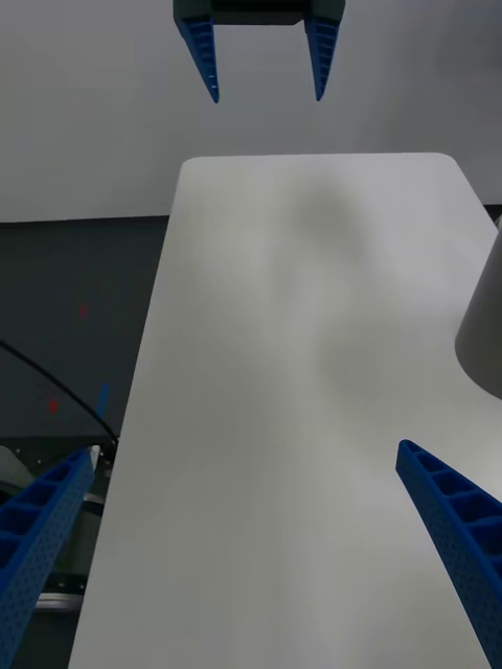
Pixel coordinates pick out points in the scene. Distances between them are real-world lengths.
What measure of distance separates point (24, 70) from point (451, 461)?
6.058 ft

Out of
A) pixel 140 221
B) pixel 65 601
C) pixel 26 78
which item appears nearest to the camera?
pixel 65 601

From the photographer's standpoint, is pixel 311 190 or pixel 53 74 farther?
pixel 53 74

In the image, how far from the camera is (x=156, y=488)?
0.45 meters

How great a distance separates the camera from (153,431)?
498 millimetres

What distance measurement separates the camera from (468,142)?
5.675ft

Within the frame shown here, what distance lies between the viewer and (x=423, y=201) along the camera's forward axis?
0.80 metres

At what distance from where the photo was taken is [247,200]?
810 mm

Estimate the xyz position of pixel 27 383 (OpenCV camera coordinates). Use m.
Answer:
(-0.802, 0.166, 1.498)

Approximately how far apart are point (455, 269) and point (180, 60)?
4.374ft

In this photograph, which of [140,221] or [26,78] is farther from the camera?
[140,221]

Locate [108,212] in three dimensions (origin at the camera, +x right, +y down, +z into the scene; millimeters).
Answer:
(-666, -603, 1973)

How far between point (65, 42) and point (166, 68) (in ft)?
1.16

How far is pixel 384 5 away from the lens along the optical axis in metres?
1.36

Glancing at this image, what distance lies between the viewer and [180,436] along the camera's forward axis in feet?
1.62

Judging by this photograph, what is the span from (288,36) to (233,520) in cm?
160.1

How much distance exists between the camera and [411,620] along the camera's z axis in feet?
1.22

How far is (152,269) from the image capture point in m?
1.90

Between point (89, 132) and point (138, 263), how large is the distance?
57.5 cm

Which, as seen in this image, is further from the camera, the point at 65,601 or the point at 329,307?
the point at 65,601

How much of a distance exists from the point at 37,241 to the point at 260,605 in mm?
2092

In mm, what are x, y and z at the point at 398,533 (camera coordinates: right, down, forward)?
(156, 201, 419)

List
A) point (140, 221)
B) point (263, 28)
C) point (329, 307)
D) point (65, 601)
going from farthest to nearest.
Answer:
point (140, 221) → point (263, 28) → point (65, 601) → point (329, 307)
